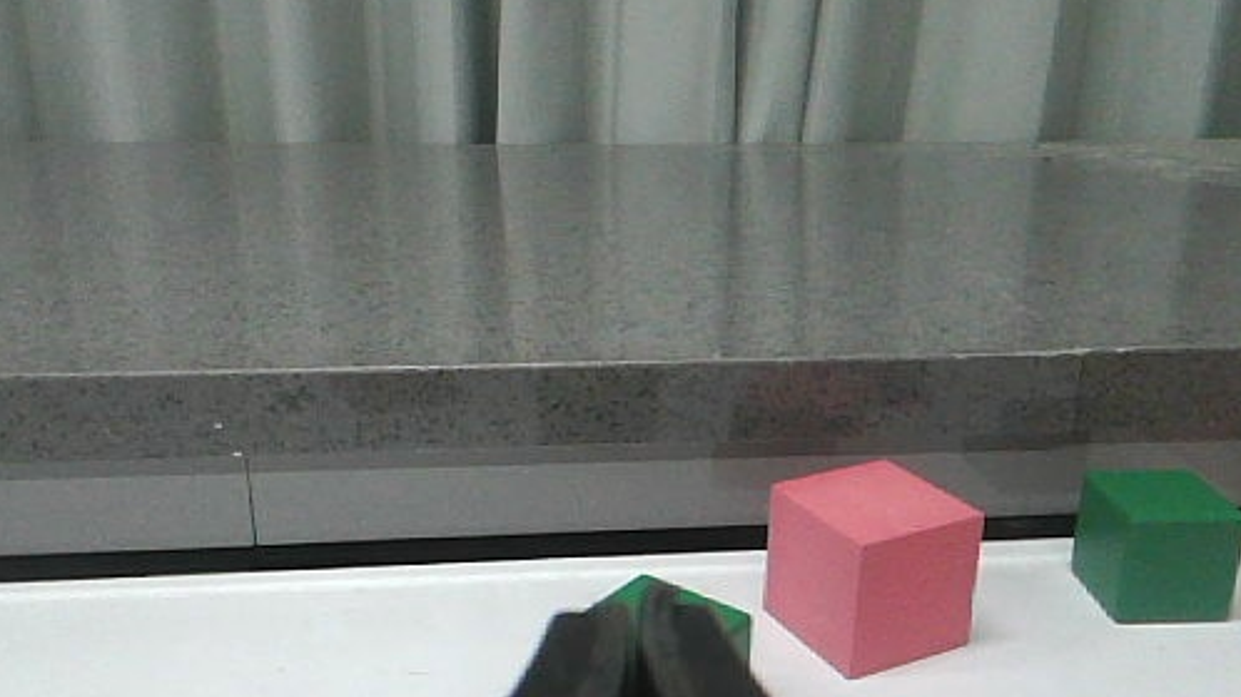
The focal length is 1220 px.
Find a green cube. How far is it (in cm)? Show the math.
Position in the image: (1157, 553)
Edge pixels: (1160, 471), (1160, 621)
Apparent span = 621 − 471 = 150 px
Physical span ≈ 6.3 cm
Depth = focal length × physical span ÷ apparent span = 1220 × 6.3 ÷ 150 = 51.2 cm
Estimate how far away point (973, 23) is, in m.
1.14
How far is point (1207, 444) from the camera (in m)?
0.56
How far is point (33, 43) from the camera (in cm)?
104.4
